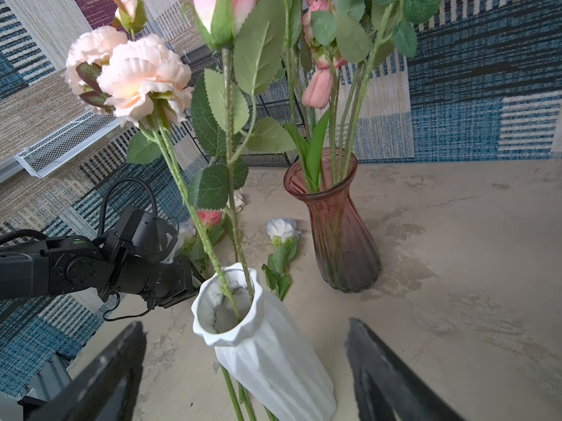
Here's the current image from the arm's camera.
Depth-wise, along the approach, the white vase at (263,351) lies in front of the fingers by 0.08 m.
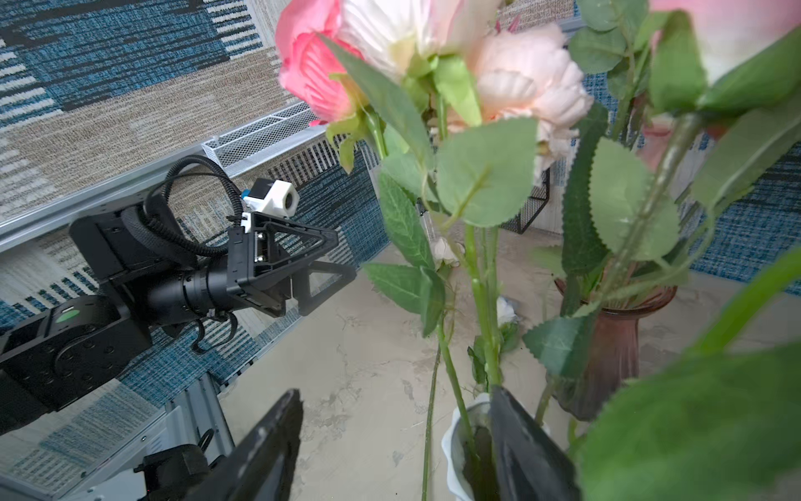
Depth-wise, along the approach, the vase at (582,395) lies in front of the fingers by 0.17 m.
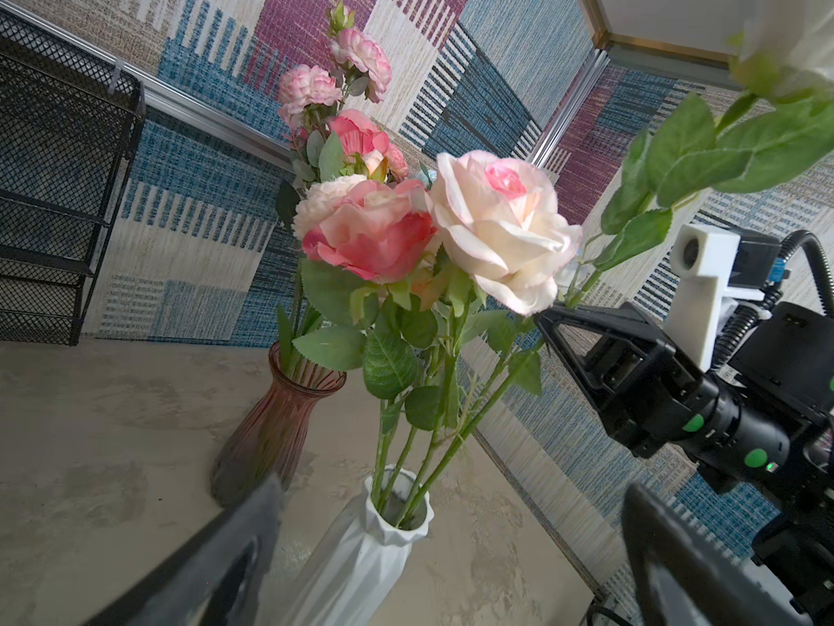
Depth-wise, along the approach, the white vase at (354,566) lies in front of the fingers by 0.11 m.
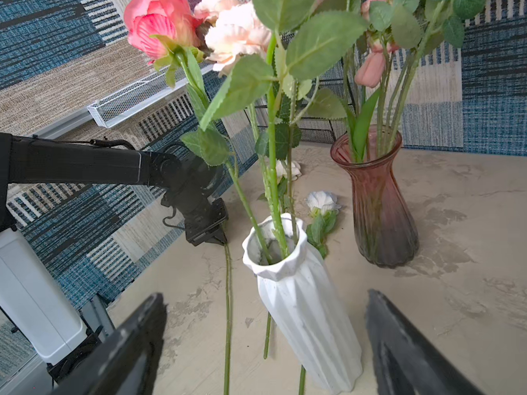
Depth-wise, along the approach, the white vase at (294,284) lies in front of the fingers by 0.11 m.
